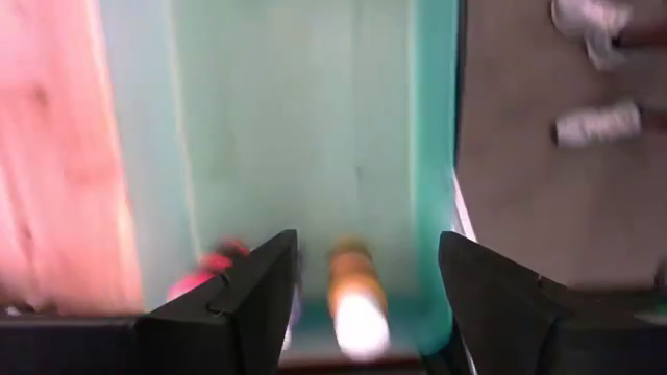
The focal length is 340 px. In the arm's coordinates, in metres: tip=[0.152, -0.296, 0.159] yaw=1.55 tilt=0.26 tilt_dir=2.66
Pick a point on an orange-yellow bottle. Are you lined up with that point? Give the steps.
Orange-yellow bottle: at (353, 297)
Spot straight below the gripper: (326, 192)
Offset right in the picture ≈ 0.009 m
Offset up in the picture ≈ -0.050 m
Picture right, in the arm's axes = (cos(yaw), sin(yaw)) = (cos(1.55), sin(1.55)) = (0.021, 1.000)
Picture up, in the arm's axes = (-sin(yaw), cos(yaw)) = (-1.000, 0.021)
Move = offset right × picture right + offset up × picture up = 0.009 × (0.021, 1.000) + (-0.050) × (-1.000, 0.021) = (0.050, 0.008) m
New position = tip + move = (0.152, -0.296) + (0.050, 0.008) = (0.202, -0.288) m
Length of the move = √(0.050² + 0.008²) = 0.051 m
Lined up (within 0.02 m)? 0.051 ≥ 0.02, so no
